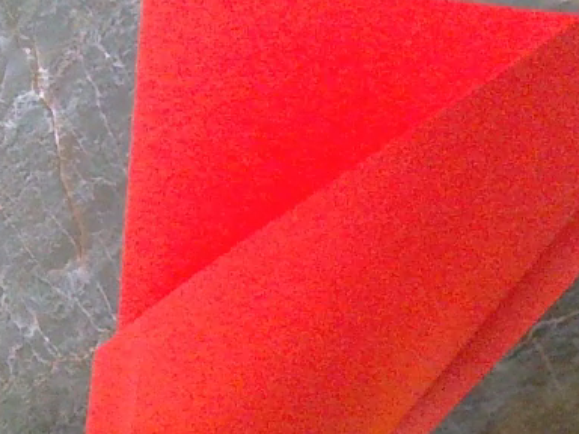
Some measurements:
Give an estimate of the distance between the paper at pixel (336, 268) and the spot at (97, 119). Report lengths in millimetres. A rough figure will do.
59

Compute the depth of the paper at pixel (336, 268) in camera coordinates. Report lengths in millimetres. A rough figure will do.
73

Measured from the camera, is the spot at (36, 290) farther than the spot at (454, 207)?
Yes.

